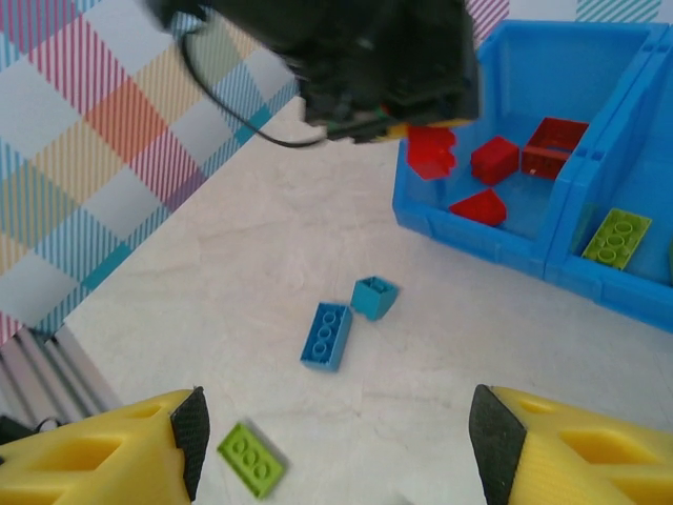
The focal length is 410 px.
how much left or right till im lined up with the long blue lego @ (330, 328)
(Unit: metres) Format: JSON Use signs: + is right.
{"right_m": -0.004}
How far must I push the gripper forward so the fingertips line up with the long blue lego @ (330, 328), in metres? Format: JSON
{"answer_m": 0.262}
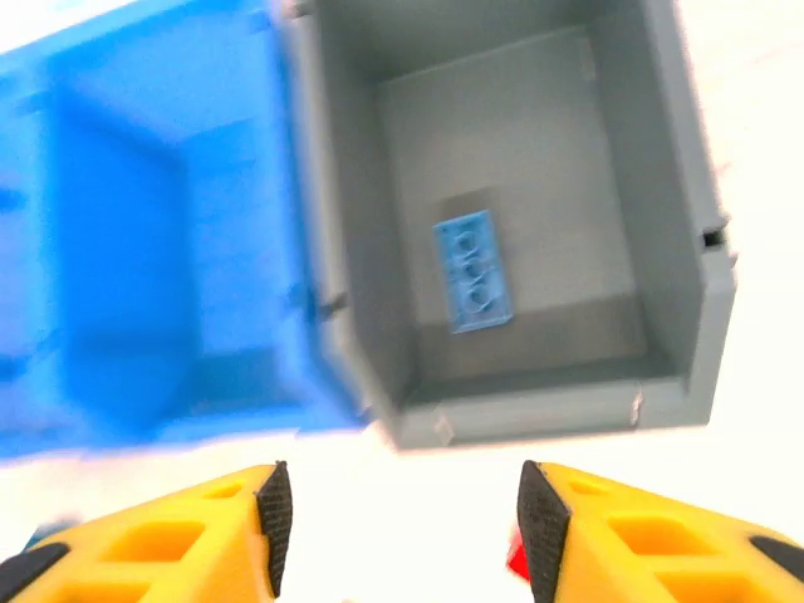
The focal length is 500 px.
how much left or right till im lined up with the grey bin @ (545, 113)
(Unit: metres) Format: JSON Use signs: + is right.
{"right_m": 0.089}
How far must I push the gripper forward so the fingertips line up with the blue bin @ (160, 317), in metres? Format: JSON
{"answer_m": 0.225}
